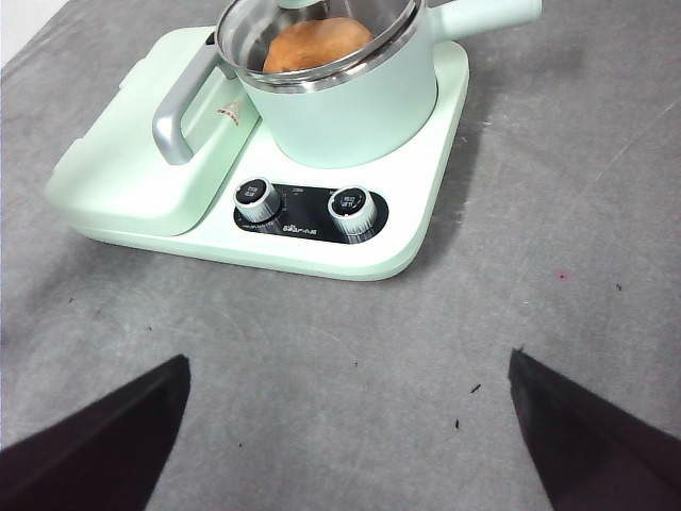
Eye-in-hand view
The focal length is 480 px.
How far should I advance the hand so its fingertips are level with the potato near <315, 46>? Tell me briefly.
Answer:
Approx. 283 millimetres.
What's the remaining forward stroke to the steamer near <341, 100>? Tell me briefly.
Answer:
Roughly 253 millimetres.
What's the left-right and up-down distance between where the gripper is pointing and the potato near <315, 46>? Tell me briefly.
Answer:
25 millimetres to the left and 86 millimetres up, roughly.
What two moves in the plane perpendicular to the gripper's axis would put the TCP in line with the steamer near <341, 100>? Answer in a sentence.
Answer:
Move the gripper 6 millimetres to the left and 50 millimetres up.
